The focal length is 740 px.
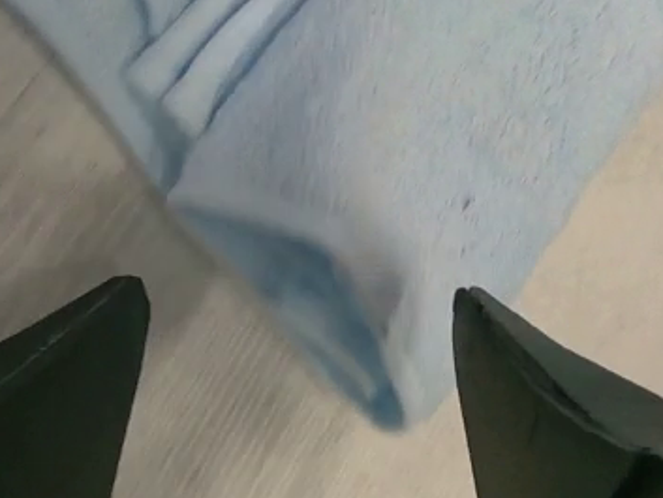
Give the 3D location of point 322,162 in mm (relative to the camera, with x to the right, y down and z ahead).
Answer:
(-2, -20, 171)

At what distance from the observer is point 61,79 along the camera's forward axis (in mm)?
151

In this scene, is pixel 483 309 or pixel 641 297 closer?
pixel 483 309

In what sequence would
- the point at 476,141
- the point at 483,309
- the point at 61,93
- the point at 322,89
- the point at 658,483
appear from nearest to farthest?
the point at 658,483 → the point at 483,309 → the point at 61,93 → the point at 322,89 → the point at 476,141

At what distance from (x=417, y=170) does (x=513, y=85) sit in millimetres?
43

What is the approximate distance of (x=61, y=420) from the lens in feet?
0.341

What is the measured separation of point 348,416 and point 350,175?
3.17 inches

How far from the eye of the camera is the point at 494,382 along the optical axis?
11.3cm

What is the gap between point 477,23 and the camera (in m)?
0.195

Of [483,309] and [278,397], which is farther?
[278,397]

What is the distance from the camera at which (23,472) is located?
0.092 meters

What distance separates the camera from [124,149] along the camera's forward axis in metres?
0.163

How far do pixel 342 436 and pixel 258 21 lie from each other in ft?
0.396

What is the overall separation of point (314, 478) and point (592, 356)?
0.137 meters

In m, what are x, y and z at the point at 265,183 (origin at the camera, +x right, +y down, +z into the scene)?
(-0.015, -0.015, 0.167)

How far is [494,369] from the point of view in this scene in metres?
0.113

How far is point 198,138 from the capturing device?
16.8cm

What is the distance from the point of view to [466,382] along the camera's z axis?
13.5 cm

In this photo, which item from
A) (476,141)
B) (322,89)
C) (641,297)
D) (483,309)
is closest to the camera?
(483,309)

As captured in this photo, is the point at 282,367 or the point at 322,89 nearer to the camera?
the point at 322,89

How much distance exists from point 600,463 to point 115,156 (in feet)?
0.405

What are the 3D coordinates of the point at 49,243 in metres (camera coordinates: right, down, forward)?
(-0.060, -0.001, 0.156)
